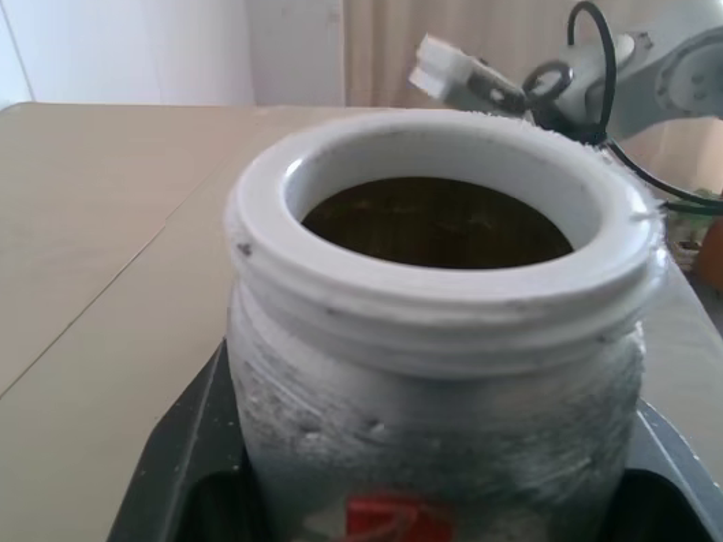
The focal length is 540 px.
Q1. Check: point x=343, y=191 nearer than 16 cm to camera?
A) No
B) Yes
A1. B)

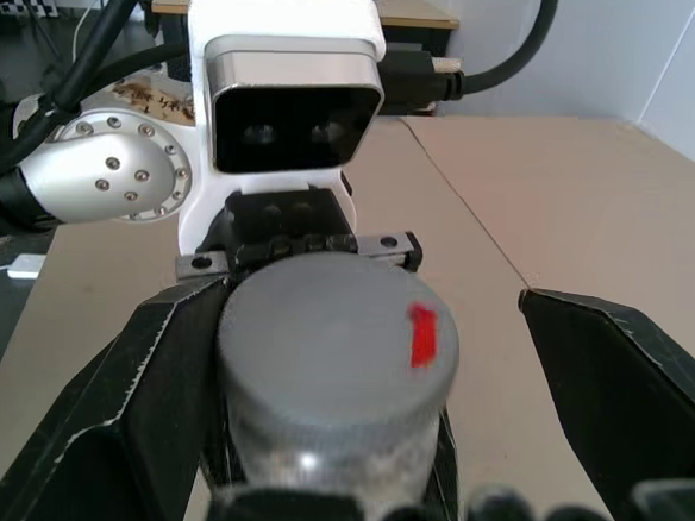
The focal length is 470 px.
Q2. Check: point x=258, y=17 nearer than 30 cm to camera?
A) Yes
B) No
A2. A)

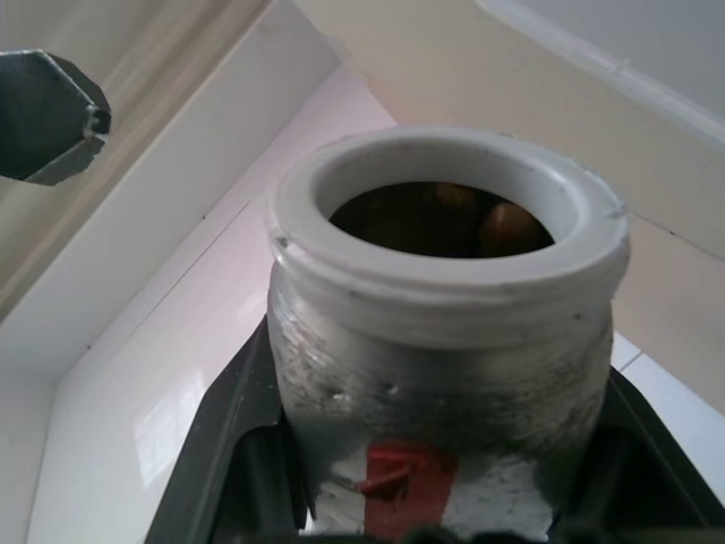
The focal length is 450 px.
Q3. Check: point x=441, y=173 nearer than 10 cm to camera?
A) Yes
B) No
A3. A)

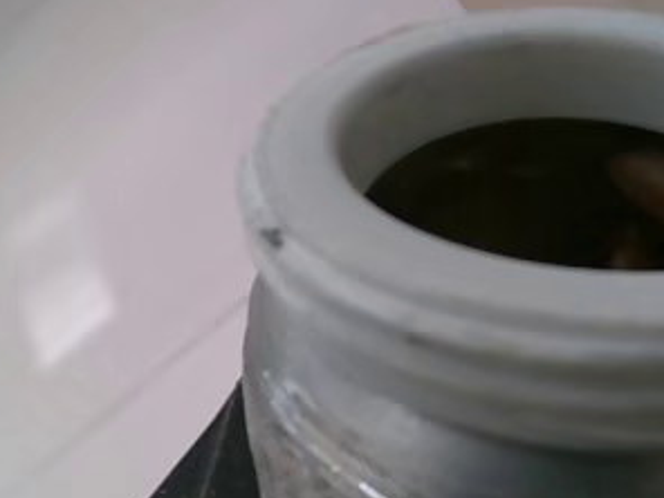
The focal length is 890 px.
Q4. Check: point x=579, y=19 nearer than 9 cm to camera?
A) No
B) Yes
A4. B)

